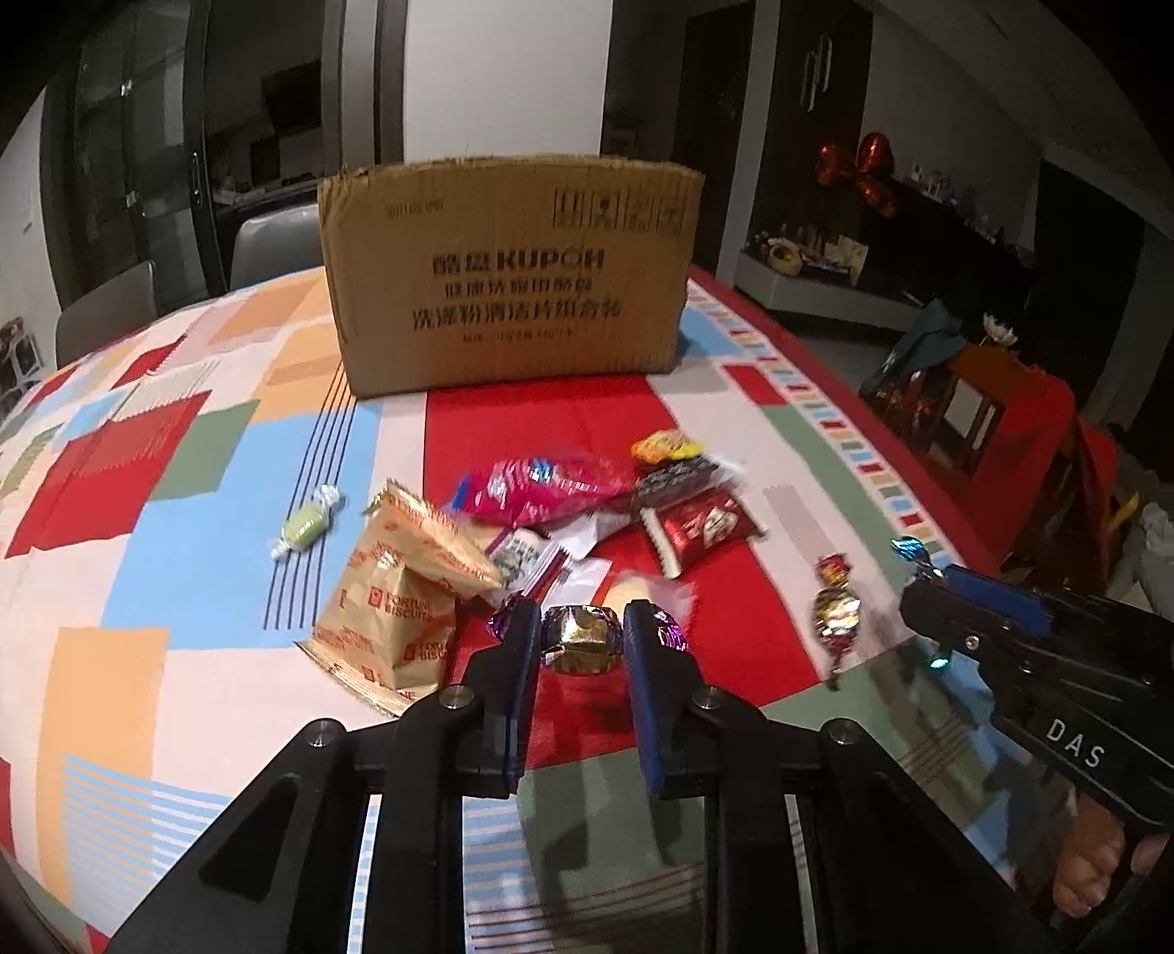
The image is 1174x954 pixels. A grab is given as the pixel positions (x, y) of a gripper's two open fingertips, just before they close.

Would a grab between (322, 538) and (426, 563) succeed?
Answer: No

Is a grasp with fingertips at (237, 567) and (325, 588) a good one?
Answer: No

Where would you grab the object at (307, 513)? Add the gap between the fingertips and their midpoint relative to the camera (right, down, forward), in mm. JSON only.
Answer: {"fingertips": [[285, 514], [343, 540]], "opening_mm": 45, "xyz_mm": [-137, 14, 200]}

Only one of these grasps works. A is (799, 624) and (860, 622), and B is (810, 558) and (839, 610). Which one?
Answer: A

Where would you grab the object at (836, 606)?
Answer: [[825, 553], [834, 666]]

